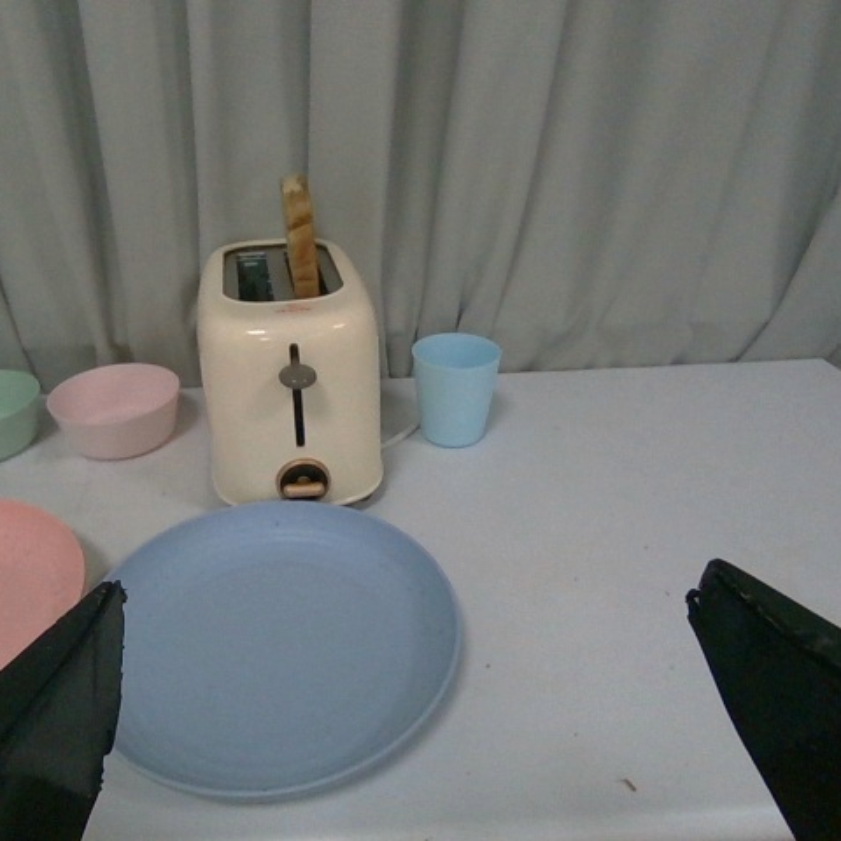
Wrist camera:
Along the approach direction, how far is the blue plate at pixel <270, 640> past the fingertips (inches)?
That'd be 9.3 in.
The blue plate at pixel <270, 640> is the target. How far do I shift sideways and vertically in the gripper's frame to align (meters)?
Move 0.043 m to the left and 0.264 m down.
